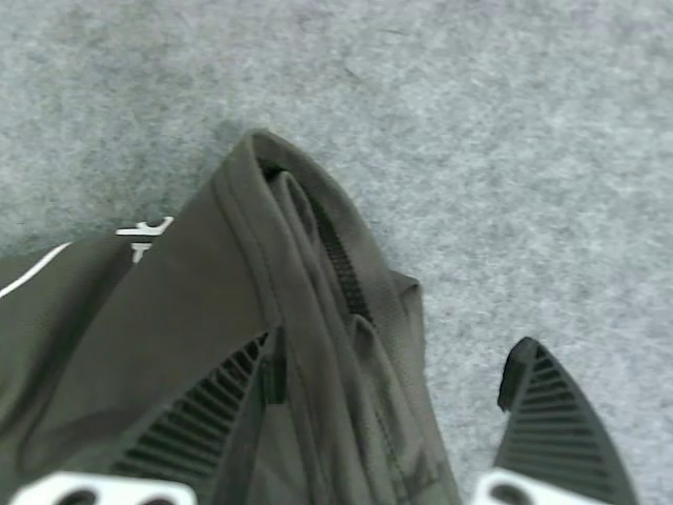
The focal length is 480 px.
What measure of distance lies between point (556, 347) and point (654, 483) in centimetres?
5.3

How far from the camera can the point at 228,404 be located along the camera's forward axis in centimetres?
9.7

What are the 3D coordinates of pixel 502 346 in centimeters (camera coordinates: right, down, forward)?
(6.4, 3.7, 17.9)

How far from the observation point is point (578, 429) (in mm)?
87

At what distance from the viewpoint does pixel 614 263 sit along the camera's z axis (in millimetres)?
174

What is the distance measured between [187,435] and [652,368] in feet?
0.524

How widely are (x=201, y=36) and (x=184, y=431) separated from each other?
0.205 meters

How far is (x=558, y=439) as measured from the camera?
84 mm

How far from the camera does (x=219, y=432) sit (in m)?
0.090

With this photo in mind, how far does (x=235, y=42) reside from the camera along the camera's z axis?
23.0 centimetres

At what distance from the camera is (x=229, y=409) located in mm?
96

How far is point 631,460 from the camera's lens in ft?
0.536

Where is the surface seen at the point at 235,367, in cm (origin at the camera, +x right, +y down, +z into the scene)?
(-2.1, 2.6, 10.5)

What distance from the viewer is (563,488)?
0.076 m

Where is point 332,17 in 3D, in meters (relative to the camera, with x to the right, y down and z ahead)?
(0.001, -0.103, 0.216)
